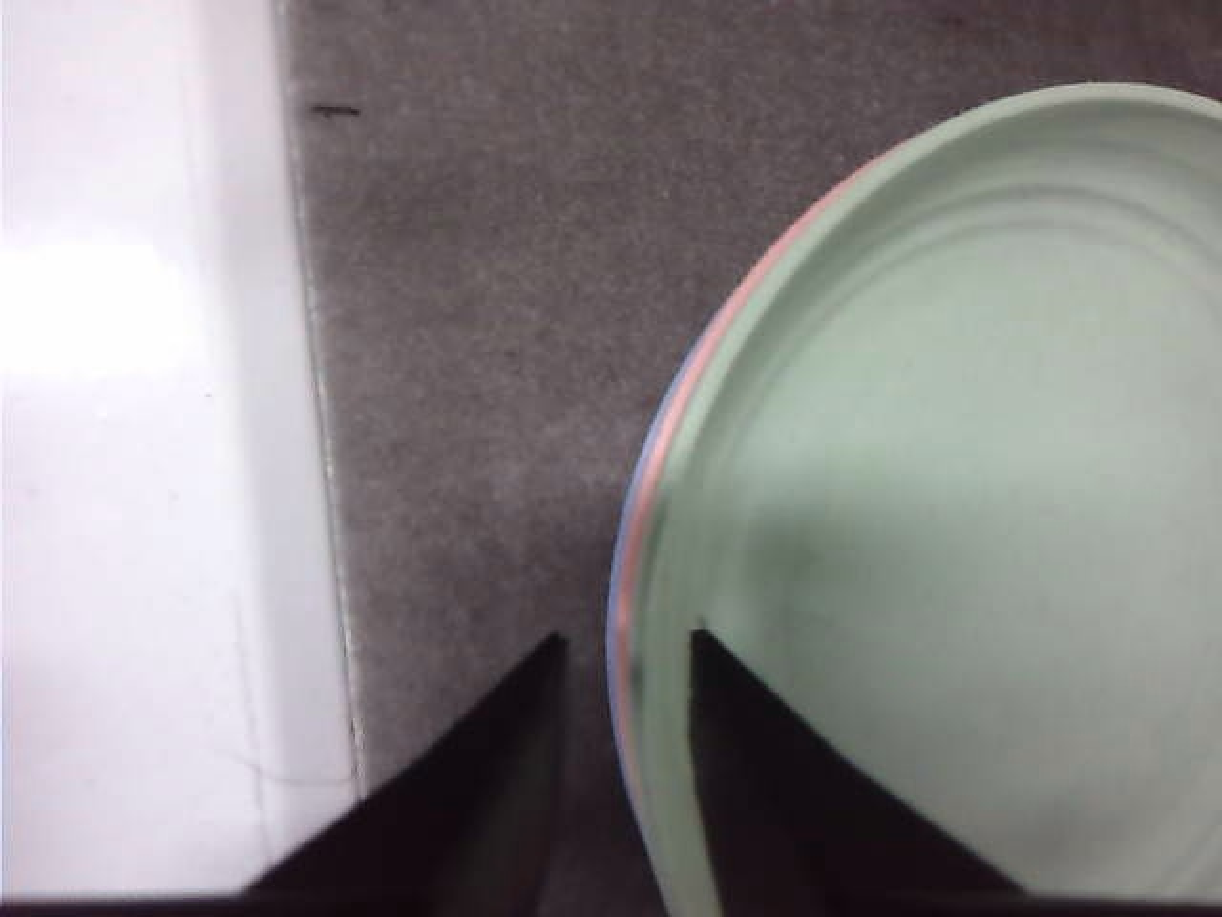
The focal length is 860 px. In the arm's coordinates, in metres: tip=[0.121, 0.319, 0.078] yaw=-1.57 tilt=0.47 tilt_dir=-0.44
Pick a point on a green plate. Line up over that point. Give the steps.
Green plate: pixel (927, 486)
Spot straight below the gripper: (602, 638)
Gap right in the picture ≈ 0.068 m
Gap up in the picture ≈ 0.027 m
Picture right, in the arm's axes = (cos(yaw), sin(yaw)) = (cos(-1.57), sin(-1.57)) = (0.001, -1.000)
Picture up, in the arm's axes = (-sin(yaw), cos(yaw)) = (1.000, 0.001)
Move = gap right * picture right + gap up * picture up = 0.068 * (0.001, -1.000) + 0.027 * (1.000, 0.001) = (0.027, -0.068) m
Target = tip + move = (0.121, 0.319) + (0.027, -0.068) = (0.148, 0.251) m
Distance to move = sqrt(0.027^2 + (-0.068)^2) = 0.073 m
Lined up before moving (within 0.02 m)? 0.073 >= 0.02, so no
